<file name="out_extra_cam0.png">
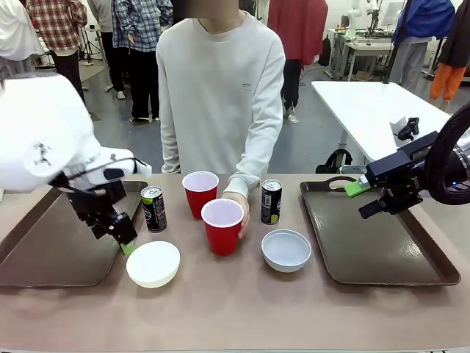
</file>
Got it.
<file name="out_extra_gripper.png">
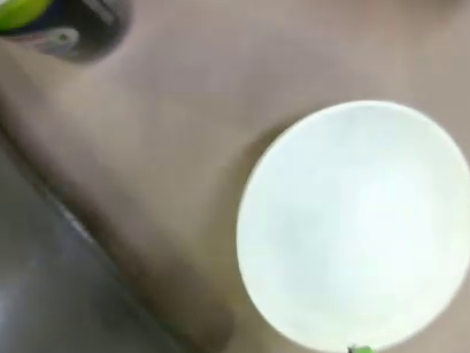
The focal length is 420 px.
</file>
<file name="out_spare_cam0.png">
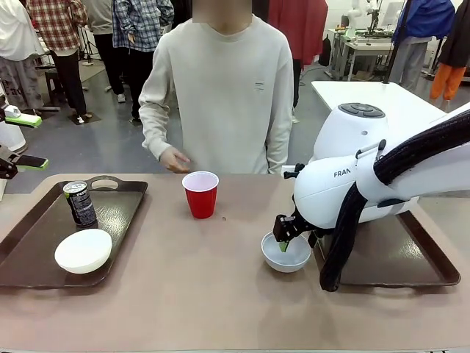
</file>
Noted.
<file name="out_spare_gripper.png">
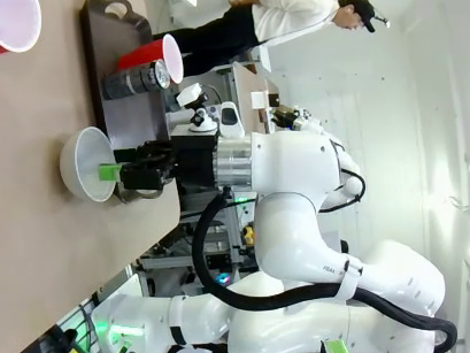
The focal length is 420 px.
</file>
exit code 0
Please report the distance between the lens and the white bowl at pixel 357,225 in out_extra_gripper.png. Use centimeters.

about 20.9 cm

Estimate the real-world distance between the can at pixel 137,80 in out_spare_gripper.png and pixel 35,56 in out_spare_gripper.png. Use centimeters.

about 19.5 cm

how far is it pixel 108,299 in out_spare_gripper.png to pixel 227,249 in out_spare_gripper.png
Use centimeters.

about 126.1 cm

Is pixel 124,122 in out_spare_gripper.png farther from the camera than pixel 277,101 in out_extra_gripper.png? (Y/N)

Y

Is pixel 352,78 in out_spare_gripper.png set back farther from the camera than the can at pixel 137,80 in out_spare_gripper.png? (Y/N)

Y

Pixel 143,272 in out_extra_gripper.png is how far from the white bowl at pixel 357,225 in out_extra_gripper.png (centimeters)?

about 11.3 cm

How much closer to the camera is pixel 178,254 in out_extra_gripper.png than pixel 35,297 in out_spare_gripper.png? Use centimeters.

32.8 cm

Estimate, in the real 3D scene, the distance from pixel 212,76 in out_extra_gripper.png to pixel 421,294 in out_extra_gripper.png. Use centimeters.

about 16.4 cm

